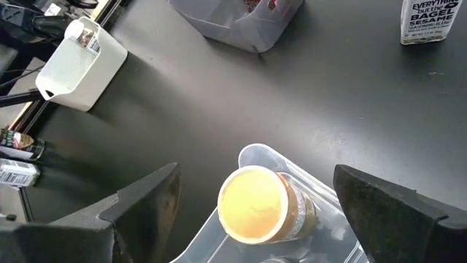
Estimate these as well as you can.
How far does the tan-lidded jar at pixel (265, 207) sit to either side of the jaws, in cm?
right: 1.0 cm

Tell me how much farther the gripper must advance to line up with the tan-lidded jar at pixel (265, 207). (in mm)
roughly 42 mm

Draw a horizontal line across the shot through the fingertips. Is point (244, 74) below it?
no

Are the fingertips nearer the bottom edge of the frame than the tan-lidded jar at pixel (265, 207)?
no

